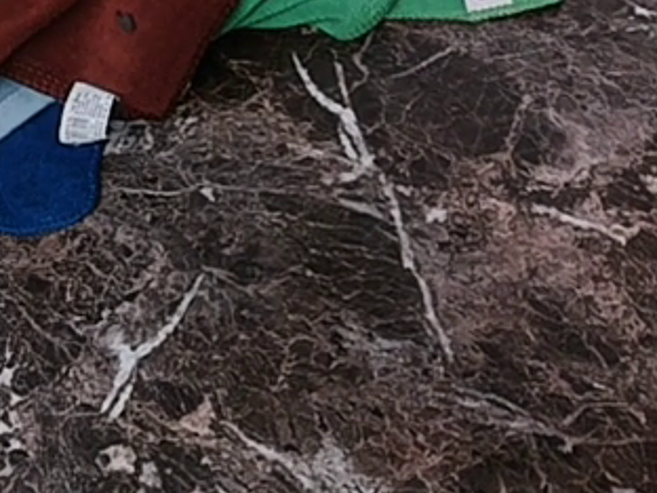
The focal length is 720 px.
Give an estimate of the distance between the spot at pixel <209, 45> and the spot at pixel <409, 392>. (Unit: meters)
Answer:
0.184m
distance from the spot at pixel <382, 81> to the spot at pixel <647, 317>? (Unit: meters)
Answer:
0.161m
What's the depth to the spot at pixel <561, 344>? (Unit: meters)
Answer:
0.264m
